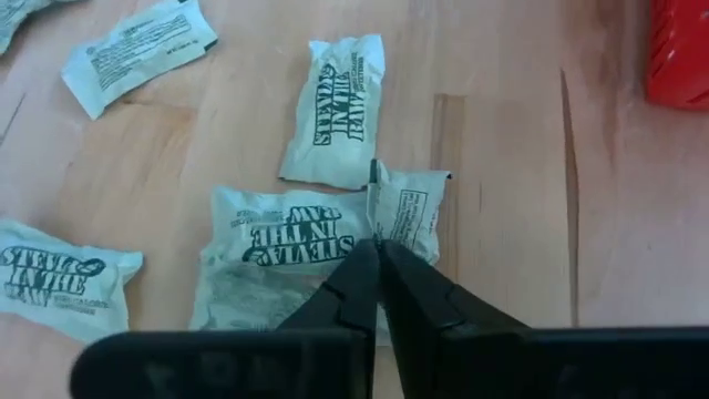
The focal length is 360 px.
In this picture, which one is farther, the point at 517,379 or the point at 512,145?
the point at 512,145

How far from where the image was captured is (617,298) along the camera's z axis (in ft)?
0.34

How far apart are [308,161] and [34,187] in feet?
0.34

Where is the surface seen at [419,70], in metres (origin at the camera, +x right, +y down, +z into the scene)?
(0.025, -0.047, 0.133)

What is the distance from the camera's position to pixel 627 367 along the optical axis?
0.04m

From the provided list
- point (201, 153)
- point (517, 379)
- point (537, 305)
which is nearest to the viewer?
point (517, 379)

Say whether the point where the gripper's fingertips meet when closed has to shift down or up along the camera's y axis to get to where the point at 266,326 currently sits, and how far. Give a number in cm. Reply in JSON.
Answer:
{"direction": "down", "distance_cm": 1.8}

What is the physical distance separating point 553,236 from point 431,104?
5.9 cm

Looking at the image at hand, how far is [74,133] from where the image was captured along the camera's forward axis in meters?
0.14

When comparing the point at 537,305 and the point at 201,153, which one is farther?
the point at 201,153

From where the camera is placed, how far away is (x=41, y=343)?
115 mm

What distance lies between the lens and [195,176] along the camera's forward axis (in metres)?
0.13

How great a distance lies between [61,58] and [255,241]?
126 millimetres

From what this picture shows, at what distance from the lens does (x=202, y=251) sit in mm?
114

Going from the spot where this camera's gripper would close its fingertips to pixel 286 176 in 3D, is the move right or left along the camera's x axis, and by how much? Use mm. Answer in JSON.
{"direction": "left", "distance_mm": 32}

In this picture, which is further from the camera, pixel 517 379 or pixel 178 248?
pixel 178 248

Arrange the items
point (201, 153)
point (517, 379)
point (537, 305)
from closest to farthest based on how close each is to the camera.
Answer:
point (517, 379) → point (537, 305) → point (201, 153)

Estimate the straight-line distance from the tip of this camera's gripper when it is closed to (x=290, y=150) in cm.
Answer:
4.9

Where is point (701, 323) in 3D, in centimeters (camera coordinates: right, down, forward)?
(9.7, 3.5, 9.9)

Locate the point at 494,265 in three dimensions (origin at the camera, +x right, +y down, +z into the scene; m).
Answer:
(0.043, 0.020, 0.109)

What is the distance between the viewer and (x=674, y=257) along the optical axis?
0.345ft

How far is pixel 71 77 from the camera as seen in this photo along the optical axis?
138 millimetres

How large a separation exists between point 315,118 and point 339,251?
0.154 feet

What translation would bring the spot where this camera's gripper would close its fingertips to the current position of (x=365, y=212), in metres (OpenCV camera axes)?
(-0.006, -0.014, 0.002)

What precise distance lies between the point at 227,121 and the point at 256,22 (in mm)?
46

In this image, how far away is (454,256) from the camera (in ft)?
0.36
